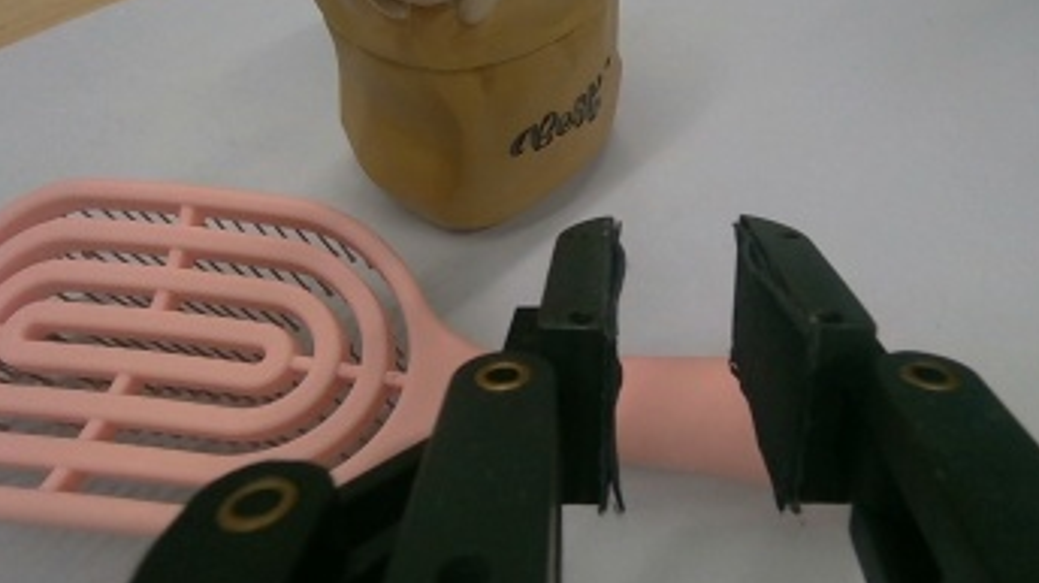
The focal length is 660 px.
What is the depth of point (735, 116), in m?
0.230
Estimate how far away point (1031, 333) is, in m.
0.184
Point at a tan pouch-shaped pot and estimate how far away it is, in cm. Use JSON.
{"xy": [475, 86], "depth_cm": 15.4}
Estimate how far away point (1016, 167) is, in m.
0.221
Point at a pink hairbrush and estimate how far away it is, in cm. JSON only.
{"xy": [179, 339], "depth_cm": 13.9}
